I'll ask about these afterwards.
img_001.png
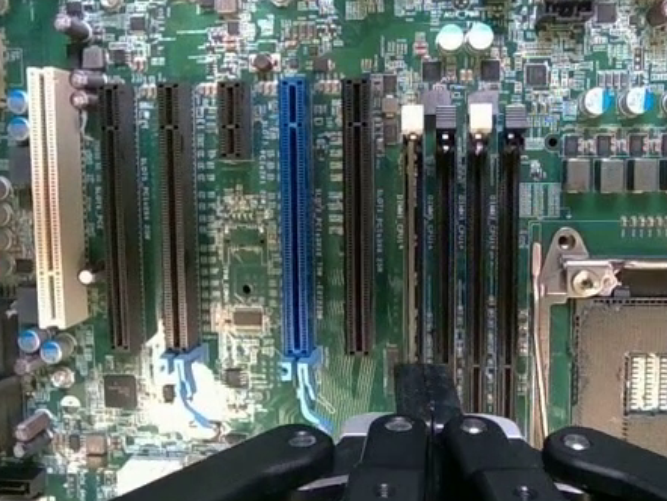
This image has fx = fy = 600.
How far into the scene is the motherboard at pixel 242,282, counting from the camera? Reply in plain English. It's 20.6 centimeters away.
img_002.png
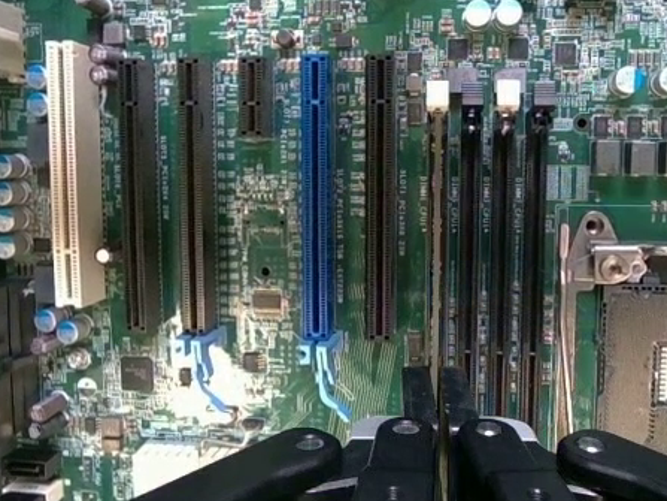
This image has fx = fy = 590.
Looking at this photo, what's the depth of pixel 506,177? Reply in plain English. Its depth is about 17.9 centimeters.
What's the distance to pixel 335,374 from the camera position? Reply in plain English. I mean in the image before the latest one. Approximately 20.6 centimeters.
